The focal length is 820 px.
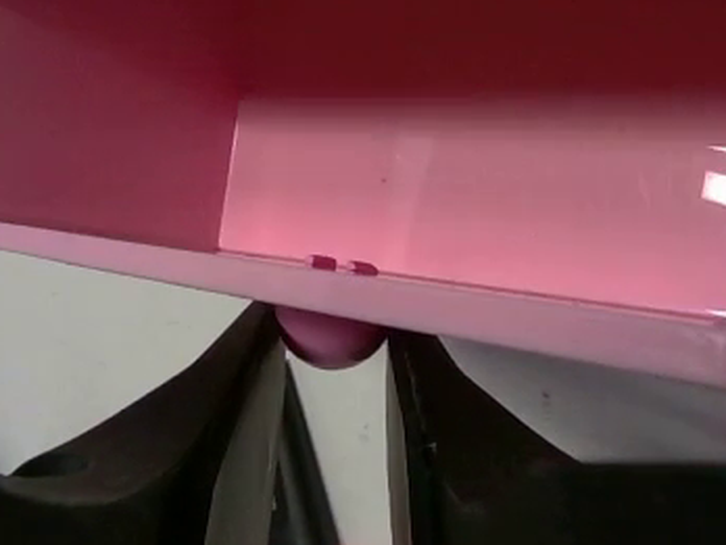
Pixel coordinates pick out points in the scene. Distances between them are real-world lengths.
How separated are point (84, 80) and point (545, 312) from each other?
0.437 feet

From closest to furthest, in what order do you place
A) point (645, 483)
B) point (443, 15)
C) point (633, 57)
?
1. point (645, 483)
2. point (633, 57)
3. point (443, 15)

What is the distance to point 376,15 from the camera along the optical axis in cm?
18.0

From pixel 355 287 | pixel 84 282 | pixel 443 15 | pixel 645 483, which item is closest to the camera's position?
pixel 645 483

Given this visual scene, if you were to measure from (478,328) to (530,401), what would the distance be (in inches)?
6.94

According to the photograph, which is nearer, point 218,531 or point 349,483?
point 218,531

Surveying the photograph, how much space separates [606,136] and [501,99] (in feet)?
0.08

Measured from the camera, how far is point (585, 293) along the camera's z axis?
0.15m

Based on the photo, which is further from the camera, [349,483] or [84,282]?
[84,282]

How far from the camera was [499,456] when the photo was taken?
0.266ft

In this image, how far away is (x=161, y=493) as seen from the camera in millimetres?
68

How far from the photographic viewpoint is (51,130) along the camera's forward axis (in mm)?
168

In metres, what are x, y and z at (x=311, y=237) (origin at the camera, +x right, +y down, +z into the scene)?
(-0.012, -0.008, 0.189)

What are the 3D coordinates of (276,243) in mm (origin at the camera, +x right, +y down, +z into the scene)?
(-21, -7, 195)

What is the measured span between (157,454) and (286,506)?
0.21m

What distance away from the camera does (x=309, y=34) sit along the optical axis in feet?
0.63

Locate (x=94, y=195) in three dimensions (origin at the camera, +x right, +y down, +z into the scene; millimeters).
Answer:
(-58, -17, 178)

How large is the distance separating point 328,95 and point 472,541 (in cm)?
15.3

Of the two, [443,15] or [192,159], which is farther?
[192,159]

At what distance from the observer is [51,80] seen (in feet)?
0.55

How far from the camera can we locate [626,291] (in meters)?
0.14

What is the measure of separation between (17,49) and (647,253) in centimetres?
12.7

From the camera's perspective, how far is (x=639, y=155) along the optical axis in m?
0.14
